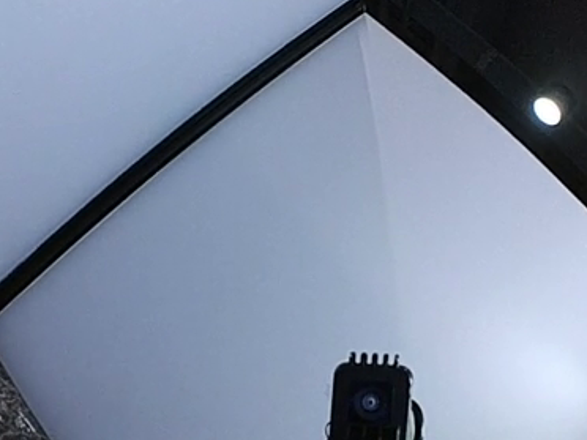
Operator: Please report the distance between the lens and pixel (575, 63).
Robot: 224.7 cm.
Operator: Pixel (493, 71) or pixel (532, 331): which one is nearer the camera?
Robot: Pixel (532, 331).
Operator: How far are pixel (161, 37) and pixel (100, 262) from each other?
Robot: 41.3 cm.
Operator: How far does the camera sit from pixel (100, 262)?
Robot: 92.2 cm.
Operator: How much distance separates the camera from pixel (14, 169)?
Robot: 72.1 cm.
